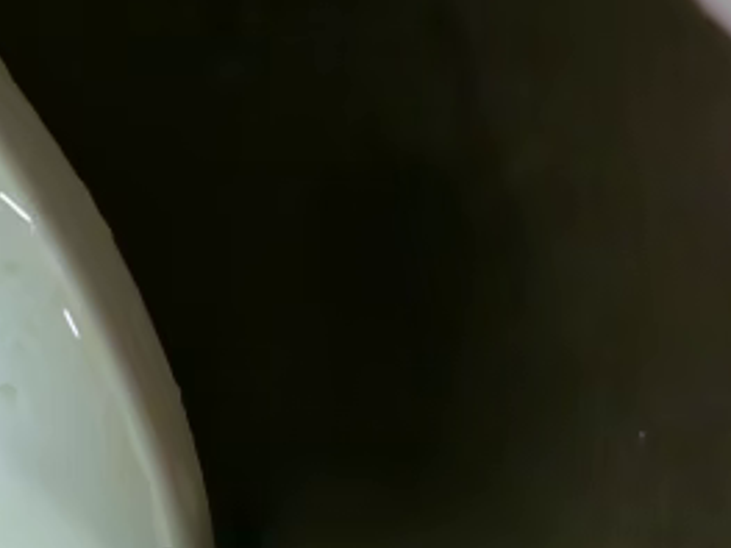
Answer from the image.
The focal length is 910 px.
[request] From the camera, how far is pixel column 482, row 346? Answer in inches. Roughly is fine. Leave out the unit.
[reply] 3
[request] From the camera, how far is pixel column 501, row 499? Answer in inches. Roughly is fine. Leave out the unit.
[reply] 4
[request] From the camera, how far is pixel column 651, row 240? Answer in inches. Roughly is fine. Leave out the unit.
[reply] 3
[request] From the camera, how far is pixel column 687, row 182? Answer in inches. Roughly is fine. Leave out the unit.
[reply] 3
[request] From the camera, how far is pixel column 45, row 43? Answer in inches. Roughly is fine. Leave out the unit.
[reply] 3
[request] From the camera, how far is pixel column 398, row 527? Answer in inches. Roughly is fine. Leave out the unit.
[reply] 4
